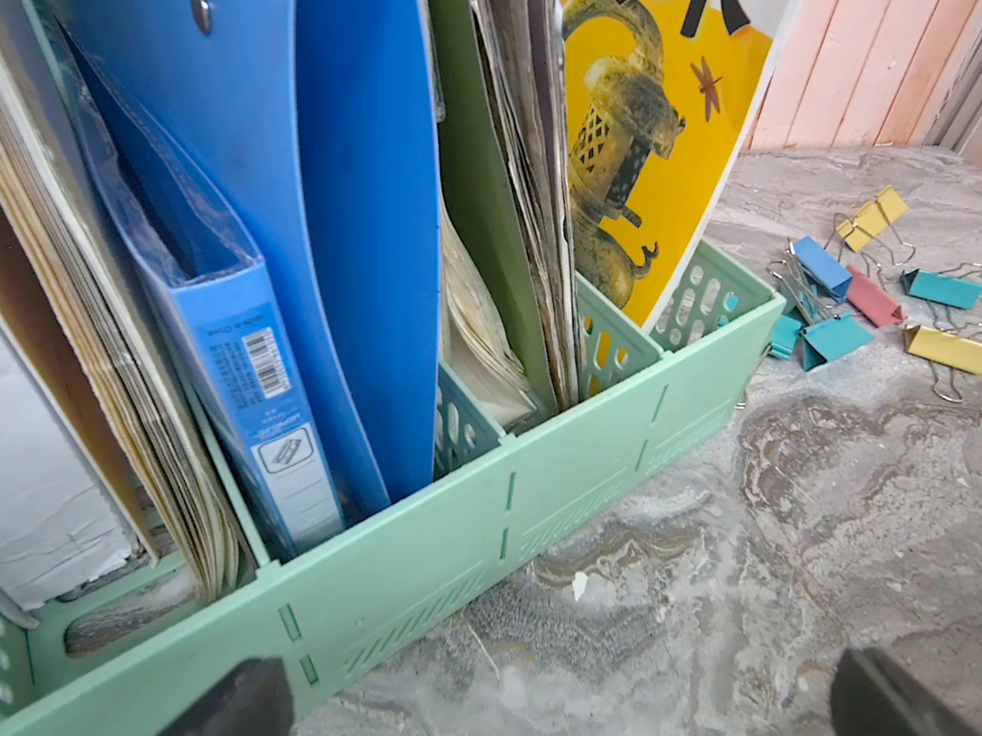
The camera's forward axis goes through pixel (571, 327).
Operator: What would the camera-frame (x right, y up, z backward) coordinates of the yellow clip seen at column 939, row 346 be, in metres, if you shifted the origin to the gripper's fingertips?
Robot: 0.262, 0.050, -0.304
